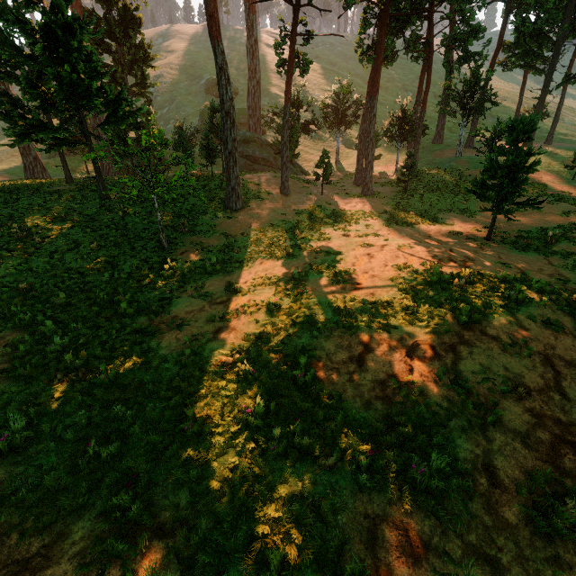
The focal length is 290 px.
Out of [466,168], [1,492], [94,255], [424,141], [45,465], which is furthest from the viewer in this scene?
[424,141]

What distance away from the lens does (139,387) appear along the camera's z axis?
6.58 metres

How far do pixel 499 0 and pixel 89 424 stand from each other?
50.2 m

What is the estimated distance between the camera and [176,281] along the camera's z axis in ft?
40.0

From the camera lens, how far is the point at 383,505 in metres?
4.39

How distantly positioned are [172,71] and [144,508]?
7262 cm

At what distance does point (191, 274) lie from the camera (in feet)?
41.7

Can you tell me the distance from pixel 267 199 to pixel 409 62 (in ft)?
241

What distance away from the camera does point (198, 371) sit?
698 cm

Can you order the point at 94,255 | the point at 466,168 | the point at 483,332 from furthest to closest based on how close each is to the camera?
the point at 466,168, the point at 94,255, the point at 483,332

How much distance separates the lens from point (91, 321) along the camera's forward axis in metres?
9.46

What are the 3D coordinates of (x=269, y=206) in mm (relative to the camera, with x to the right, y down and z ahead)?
(-1316, -5811, 20547)

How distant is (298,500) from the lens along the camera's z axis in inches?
173

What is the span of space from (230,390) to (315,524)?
3014 millimetres

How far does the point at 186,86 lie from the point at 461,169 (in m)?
49.8

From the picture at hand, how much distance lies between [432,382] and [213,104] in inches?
1130

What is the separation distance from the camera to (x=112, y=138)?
21.8 m

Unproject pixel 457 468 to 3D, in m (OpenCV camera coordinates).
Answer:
(2.87, 3.05, 4.87)

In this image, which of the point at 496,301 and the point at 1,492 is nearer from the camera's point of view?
the point at 1,492

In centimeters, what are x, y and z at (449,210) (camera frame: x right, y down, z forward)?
(1373, -661, 2447)

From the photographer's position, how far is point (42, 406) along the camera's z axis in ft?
20.2

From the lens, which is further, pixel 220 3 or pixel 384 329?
pixel 220 3

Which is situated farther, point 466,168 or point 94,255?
point 466,168
